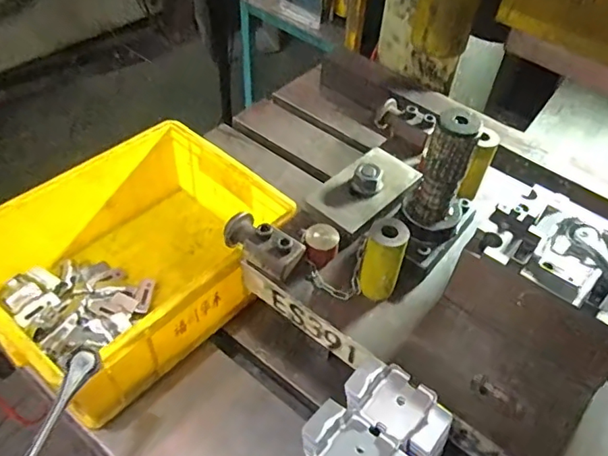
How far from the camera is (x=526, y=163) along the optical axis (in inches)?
34.93

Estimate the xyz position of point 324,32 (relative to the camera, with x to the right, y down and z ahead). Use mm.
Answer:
(56, -534, 1433)

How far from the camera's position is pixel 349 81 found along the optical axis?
102.3 cm

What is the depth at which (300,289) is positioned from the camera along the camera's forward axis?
59.0 cm

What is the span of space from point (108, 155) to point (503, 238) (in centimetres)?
52.1

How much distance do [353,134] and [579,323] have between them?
1.957 feet

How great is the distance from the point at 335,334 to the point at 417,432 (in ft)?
0.519

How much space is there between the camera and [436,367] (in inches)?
20.96

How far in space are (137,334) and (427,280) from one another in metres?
0.325

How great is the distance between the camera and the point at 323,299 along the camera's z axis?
58.2 cm

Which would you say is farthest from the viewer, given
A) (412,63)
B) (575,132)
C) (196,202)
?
(575,132)

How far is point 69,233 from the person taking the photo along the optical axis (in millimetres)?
733

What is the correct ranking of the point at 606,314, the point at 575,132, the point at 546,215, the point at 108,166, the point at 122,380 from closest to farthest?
the point at 606,314, the point at 546,215, the point at 122,380, the point at 108,166, the point at 575,132

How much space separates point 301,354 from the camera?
26.37 inches

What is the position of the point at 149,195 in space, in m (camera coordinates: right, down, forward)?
(-0.237, -0.049, 0.824)

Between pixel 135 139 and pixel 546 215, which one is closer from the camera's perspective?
pixel 546 215

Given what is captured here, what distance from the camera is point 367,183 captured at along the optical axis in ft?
2.169

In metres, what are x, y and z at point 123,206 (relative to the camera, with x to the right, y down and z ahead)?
(-0.264, -0.032, 0.783)

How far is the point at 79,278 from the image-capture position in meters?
0.728

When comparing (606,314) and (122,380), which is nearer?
(606,314)

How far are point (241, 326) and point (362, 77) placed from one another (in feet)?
1.826

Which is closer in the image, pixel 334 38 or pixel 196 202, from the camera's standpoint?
pixel 196 202

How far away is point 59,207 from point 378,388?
1.584 feet
